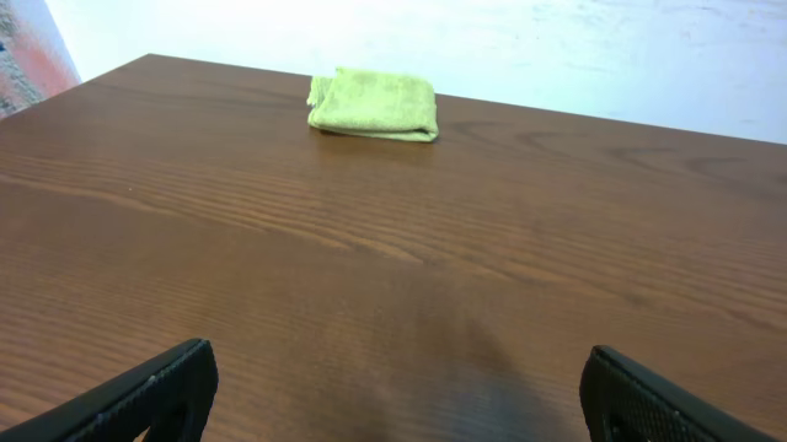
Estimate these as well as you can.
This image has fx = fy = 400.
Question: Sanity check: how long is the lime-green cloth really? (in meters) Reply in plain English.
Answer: The longest measurement of the lime-green cloth is around 0.157m.

